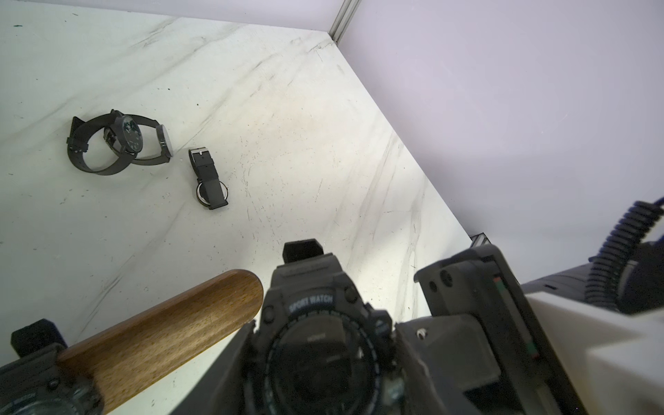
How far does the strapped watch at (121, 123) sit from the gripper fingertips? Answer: ~31.4 centimeters
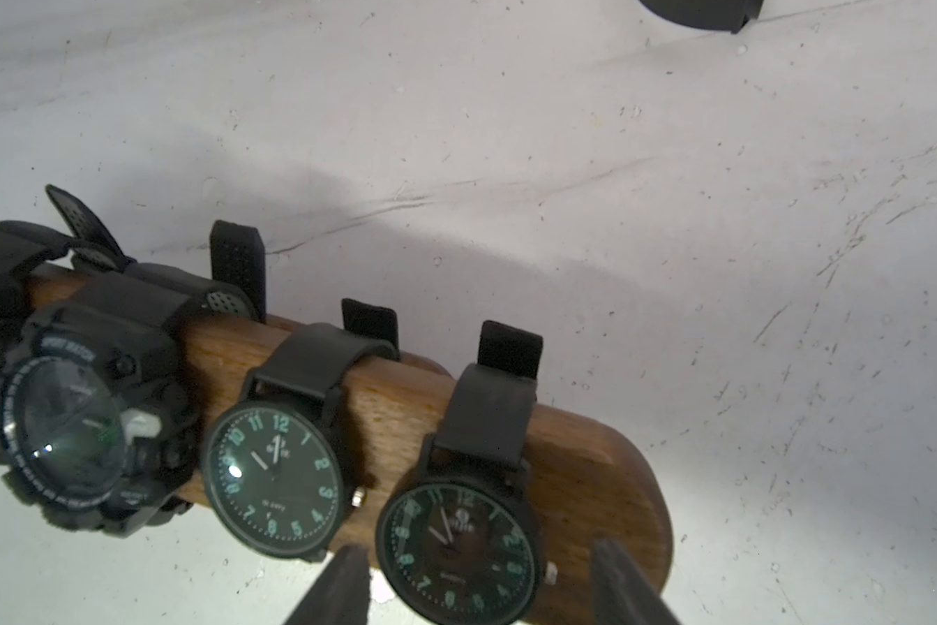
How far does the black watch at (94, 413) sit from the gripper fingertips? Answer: ~10.0 centimeters
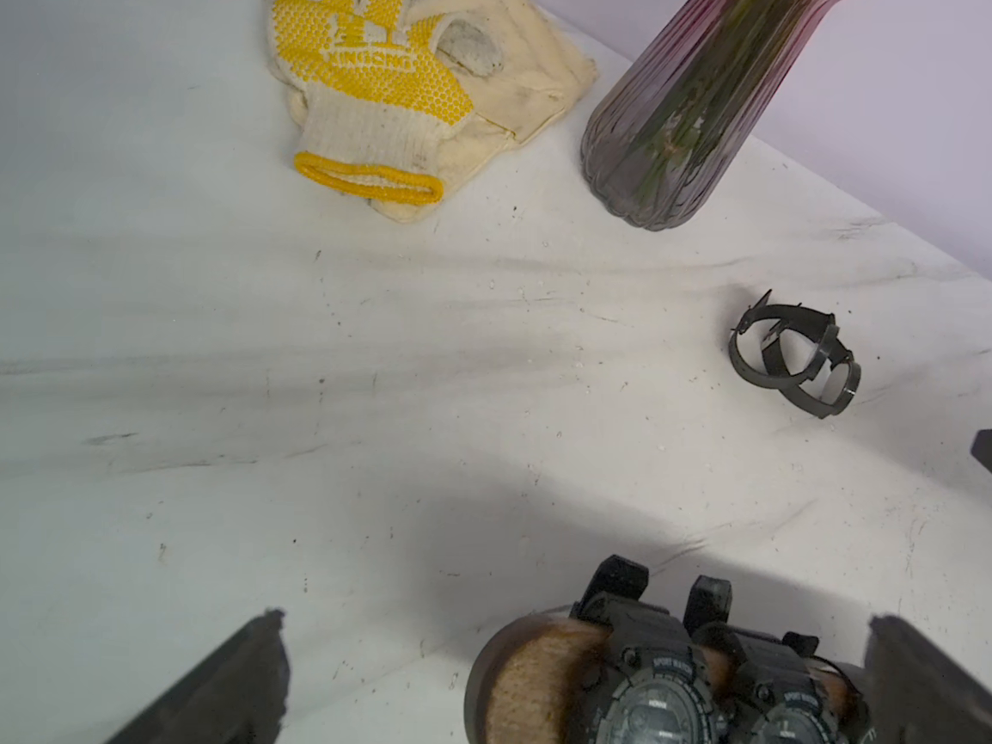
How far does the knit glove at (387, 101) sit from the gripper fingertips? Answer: ~32.1 centimeters
